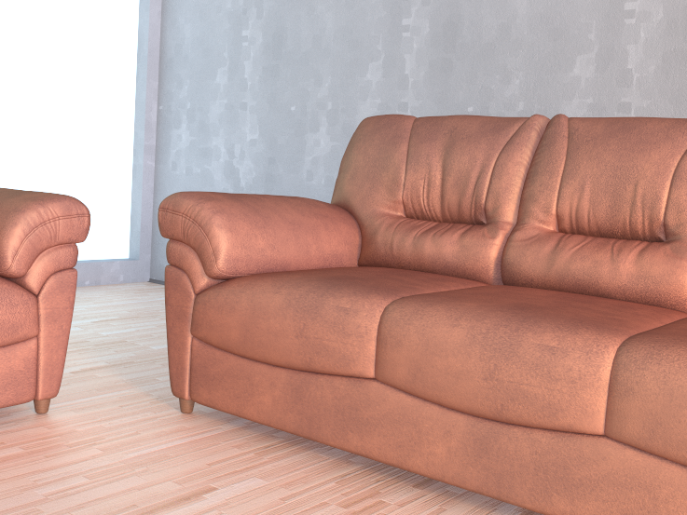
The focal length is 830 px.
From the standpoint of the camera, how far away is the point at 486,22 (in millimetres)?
3687

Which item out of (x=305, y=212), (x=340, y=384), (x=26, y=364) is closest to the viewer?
(x=340, y=384)

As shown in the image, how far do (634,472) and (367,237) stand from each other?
1321 millimetres

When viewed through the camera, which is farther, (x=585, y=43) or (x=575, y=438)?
(x=585, y=43)

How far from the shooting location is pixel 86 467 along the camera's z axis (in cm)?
195

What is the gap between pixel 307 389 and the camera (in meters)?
2.11

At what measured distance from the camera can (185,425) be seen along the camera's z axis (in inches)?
91.5

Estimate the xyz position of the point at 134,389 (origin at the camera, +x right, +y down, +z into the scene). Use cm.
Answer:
(-67, 43, 265)

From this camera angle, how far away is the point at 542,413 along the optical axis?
1709 millimetres

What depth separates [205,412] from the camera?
246 cm

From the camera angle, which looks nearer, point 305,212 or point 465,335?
point 465,335

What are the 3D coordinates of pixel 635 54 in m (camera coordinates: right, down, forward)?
(1.15, -0.80, 3.30)

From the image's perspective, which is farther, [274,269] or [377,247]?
[377,247]

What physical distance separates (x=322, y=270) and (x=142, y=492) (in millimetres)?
862

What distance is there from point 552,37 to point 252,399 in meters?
2.15

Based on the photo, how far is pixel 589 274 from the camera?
224 centimetres

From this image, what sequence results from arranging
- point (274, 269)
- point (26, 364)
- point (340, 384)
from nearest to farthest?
point (340, 384)
point (26, 364)
point (274, 269)

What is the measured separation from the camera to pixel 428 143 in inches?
108

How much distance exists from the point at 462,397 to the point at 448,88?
228cm

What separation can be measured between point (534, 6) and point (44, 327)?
2.43 metres

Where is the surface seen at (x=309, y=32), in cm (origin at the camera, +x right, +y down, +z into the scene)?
(-17, -116, 429)

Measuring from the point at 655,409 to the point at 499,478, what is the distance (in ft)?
1.26

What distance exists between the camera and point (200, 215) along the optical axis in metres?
2.31
